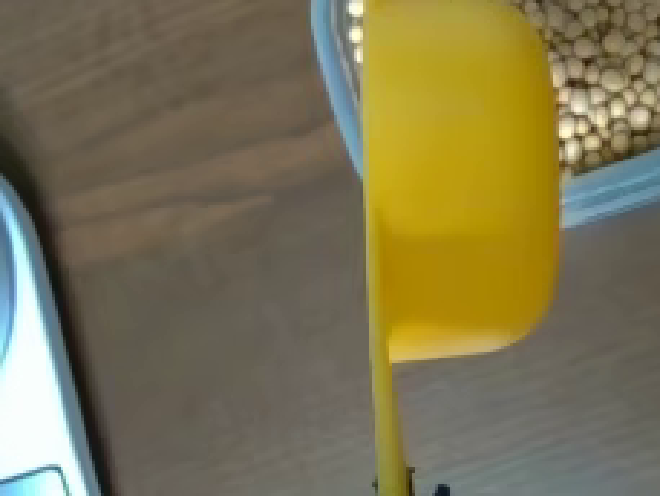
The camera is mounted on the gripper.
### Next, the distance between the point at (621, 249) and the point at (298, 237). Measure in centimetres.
12.4 centimetres

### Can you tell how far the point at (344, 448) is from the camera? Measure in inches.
14.1 inches

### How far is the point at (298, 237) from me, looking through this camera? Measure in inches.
14.7 inches

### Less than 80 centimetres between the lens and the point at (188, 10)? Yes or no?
Yes

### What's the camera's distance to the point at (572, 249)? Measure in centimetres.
33.9 centimetres

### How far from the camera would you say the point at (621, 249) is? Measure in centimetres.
33.3 centimetres

